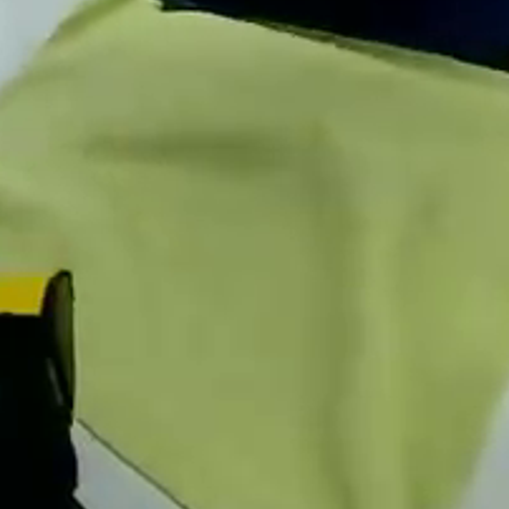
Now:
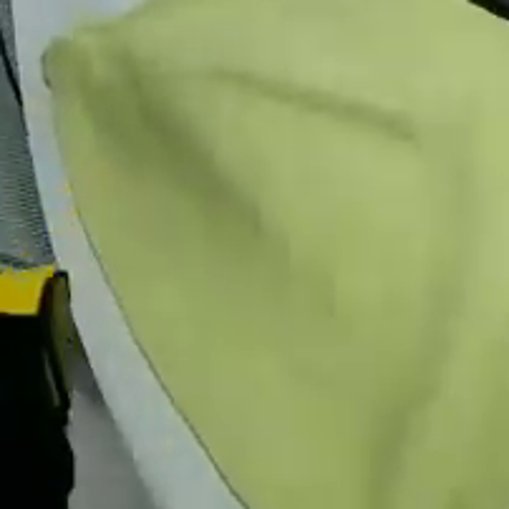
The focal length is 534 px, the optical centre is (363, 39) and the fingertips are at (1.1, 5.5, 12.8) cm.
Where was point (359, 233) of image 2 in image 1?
[247, 257]
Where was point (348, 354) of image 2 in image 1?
[266, 364]
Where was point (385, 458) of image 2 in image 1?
[332, 452]
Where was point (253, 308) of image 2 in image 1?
[169, 350]
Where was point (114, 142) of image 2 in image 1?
out of view
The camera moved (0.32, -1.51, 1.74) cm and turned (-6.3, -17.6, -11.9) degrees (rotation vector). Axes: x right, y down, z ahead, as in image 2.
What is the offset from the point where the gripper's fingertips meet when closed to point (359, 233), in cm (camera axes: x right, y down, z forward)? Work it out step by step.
Match in image 1: (247, 257)
Lens distortion: too large to triangulate
Estimated depth ≈ 19.5 cm
Right of the camera ≈ -0.2 cm
Down from the camera ≈ 7.4 cm
Offset = (right, down, depth) − fingertips = (-0.2, 7.4, 19.5) − (1.1, 5.5, 12.8) = (-1.3, 1.9, 6.7) cm
If I closed now, would that point be between the fingertips? no
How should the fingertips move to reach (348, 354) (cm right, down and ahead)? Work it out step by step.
Match in image 1: (266, 364)
Lens distortion: large, but it has little effect on this depth
Corrected for the turn = (266, 364) rotated by (6.3, 17.6, 11.9) degrees = (377, 274)
Parallax in y = 274 − 354 = -80 px
Pixels from centre = 274 − 39 = 235 px
Depth = (focal length × move down − pixels from centre × move ahead) / parallax = (534 × (-1.51) − 235 × 1.74) / (-80) = (-806.34 − 408.9) / (-80) = -1215.24 / (-80) = 15.2 cm
Right of the camera ≈ -0.5 cm
Down from the camera ≈ 10.2 cm
Offset = (right, down, depth) − fingertips = (-0.5, 10.2, 15.2) − (1.1, 5.5, 12.8) = (-1.6, 4.7, 2.4) cm
If I closed now, would that point be between the fingertips? no
